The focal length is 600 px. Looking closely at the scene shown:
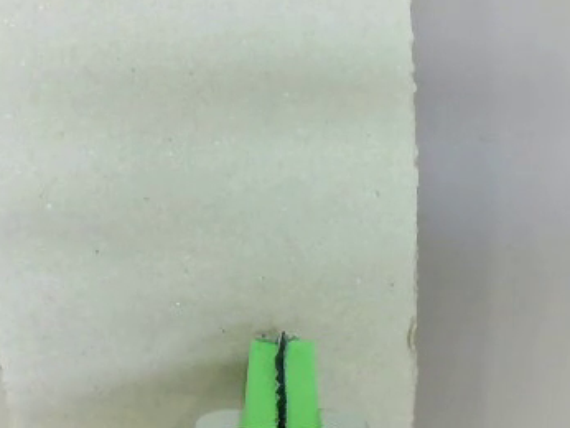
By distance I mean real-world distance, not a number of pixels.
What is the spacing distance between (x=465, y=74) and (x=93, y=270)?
0.164m

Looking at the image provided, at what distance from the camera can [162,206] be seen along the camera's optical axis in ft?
0.463

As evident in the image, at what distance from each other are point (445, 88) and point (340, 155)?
10.9 cm

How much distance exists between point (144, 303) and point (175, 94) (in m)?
0.052

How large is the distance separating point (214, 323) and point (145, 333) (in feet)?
0.059

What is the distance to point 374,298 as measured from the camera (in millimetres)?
154

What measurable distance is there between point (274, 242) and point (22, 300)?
6.8cm

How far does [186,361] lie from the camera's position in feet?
0.486

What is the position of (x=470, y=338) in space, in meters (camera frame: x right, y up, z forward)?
(0.080, -0.053, 0.246)

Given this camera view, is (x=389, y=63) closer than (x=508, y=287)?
Yes

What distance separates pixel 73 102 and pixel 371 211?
7.8 cm

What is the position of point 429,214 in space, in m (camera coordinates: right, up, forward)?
(0.059, 0.000, 0.238)

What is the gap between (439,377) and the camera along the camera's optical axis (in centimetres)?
24.9

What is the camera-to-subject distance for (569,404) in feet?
0.823

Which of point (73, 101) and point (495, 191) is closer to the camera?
point (73, 101)

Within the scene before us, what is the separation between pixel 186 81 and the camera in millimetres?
136

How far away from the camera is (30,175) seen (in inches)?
5.43

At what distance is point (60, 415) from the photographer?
0.149 metres

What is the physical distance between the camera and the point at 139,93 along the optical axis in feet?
0.447

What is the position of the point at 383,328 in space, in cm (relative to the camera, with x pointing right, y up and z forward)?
(2.6, -3.0, 15.2)

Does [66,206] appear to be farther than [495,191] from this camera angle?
No
